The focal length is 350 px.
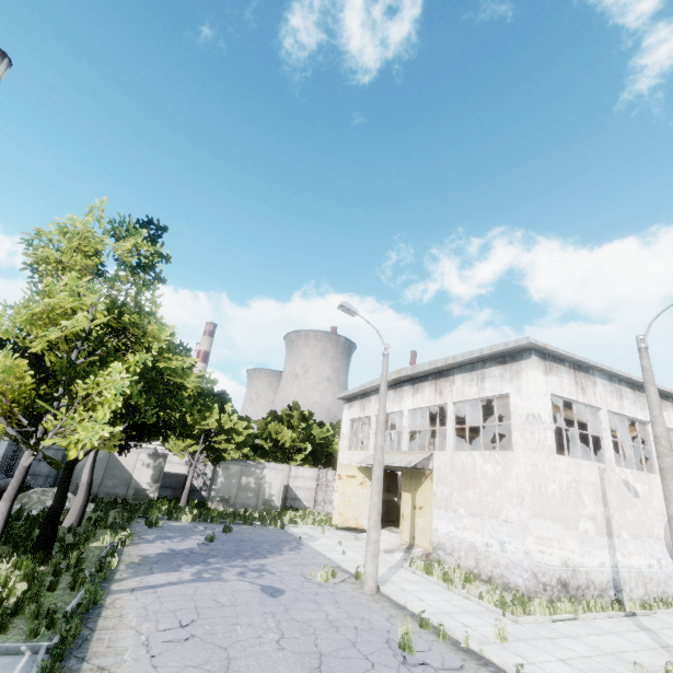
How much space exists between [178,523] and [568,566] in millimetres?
18510

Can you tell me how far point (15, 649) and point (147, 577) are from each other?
4852 mm

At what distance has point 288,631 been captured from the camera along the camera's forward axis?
8246 millimetres

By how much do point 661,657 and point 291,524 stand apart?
59.3 feet

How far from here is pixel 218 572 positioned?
11.8 m

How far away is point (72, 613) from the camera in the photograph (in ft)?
22.9

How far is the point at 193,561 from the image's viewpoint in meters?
12.7

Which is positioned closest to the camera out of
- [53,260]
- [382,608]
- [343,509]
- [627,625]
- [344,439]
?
[53,260]

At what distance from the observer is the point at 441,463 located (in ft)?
62.3

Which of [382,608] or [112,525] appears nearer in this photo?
[382,608]

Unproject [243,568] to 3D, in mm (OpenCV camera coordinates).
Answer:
(-3398, 8482, 12670)

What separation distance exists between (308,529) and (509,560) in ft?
41.9

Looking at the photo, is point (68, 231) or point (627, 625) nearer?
point (68, 231)

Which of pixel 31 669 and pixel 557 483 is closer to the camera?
pixel 31 669

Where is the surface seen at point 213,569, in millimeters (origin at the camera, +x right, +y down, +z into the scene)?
(-4282, 8156, 12118)

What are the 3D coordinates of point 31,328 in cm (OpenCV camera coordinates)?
(-746, -17, 849)

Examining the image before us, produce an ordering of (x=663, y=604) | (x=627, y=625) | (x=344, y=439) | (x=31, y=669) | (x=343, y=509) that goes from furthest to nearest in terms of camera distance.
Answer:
(x=344, y=439) > (x=343, y=509) > (x=663, y=604) > (x=627, y=625) > (x=31, y=669)

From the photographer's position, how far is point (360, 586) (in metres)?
12.4

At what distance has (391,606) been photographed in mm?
10753

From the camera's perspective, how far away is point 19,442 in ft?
26.2

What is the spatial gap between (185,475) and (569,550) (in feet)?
86.3

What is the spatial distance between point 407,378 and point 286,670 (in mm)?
18296

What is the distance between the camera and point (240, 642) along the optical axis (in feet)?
24.5
